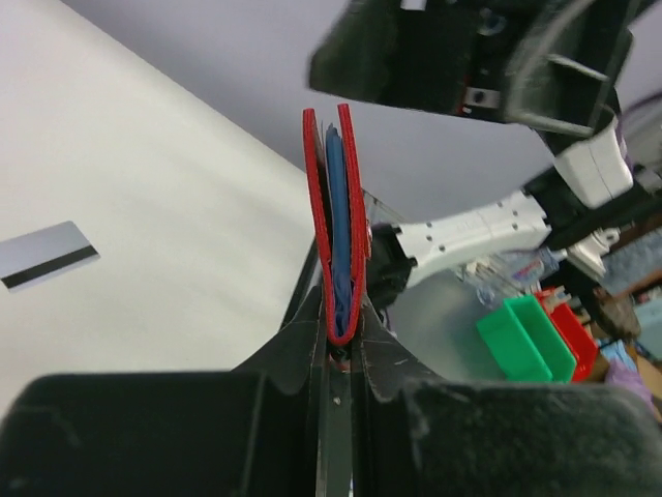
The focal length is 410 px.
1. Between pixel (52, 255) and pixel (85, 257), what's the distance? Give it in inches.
1.1 in.
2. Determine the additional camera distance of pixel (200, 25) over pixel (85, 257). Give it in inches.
9.3 in.
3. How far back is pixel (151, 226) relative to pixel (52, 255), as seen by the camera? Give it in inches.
3.4 in.
